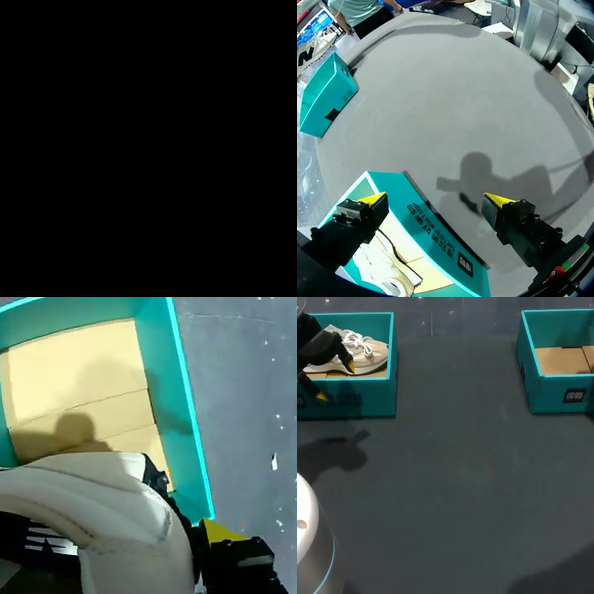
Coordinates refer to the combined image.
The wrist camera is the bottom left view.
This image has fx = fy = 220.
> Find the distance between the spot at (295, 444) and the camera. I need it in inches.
about 21 in
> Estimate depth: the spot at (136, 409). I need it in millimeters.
about 397 mm
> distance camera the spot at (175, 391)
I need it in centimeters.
about 30 cm
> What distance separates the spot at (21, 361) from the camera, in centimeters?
about 32 cm
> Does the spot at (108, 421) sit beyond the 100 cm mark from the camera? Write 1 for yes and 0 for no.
0
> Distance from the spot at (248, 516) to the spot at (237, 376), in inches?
about 15 in
